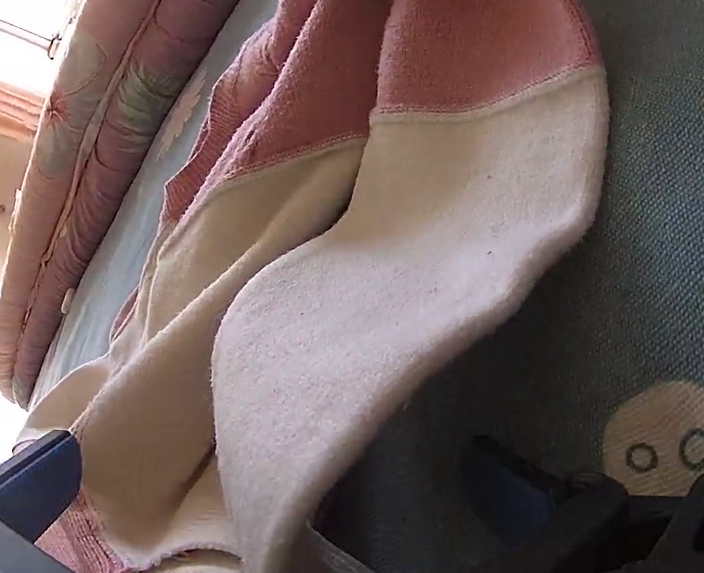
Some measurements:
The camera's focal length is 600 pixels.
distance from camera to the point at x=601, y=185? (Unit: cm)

14 cm

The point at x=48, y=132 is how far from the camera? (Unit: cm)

97 cm

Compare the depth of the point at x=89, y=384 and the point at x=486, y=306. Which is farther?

The point at x=89, y=384

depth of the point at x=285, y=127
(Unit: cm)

25 cm

